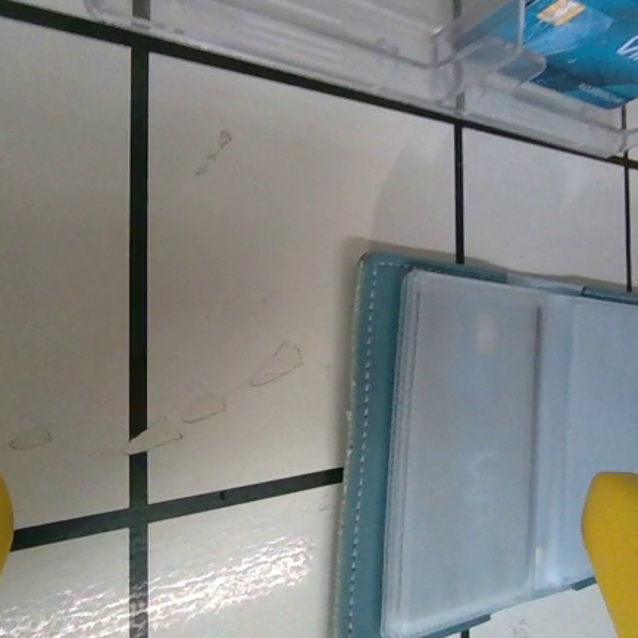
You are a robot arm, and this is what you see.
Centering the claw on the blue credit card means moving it 94 millimeters to the right and 69 millimeters up.
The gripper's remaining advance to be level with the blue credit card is 111 millimeters.
